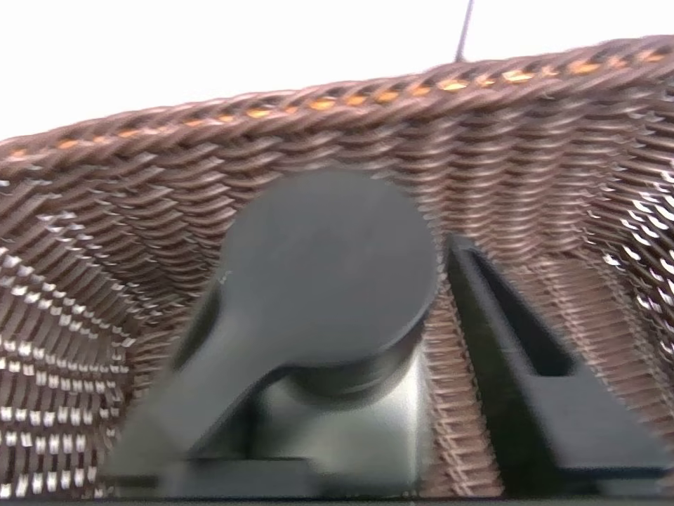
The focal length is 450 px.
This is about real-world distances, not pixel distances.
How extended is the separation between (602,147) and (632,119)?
0.045 feet

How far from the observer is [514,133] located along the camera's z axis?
0.163 m

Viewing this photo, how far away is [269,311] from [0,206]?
13.6cm

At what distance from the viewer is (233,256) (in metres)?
0.065

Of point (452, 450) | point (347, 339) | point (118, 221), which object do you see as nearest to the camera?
point (347, 339)

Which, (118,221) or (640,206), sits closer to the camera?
(118,221)

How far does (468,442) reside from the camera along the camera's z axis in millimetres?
192

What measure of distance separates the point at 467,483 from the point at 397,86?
15.5 cm

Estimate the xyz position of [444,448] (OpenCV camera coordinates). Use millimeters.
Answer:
(45, 82, 191)

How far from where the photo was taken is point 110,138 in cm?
14.0

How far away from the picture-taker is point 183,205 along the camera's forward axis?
0.165 meters

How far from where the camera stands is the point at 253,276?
63 mm

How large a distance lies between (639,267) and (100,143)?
0.229 metres

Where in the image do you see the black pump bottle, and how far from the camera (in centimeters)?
[324, 281], 6.2 centimeters

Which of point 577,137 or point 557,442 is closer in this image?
point 557,442

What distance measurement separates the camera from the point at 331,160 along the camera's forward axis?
0.159m

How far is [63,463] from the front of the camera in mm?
161

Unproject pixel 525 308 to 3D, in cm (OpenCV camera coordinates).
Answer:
(3.7, 1.1, 9.0)
